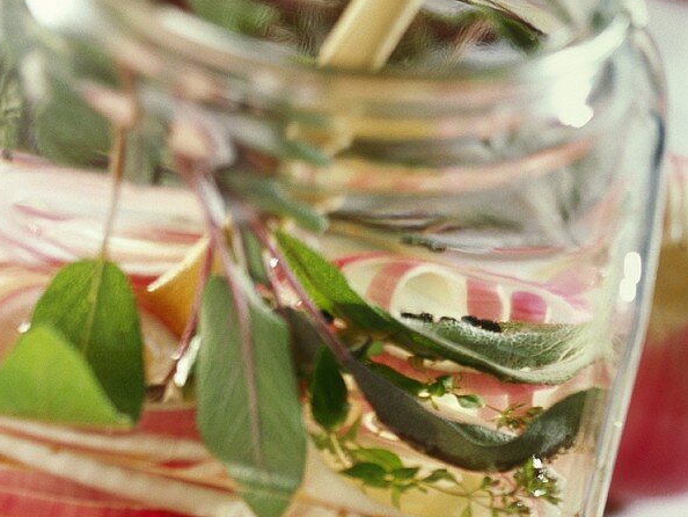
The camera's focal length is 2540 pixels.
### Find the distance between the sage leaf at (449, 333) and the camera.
Relative to the camera, the sage leaf at (449, 333) sits at a depth of 15.8 inches.

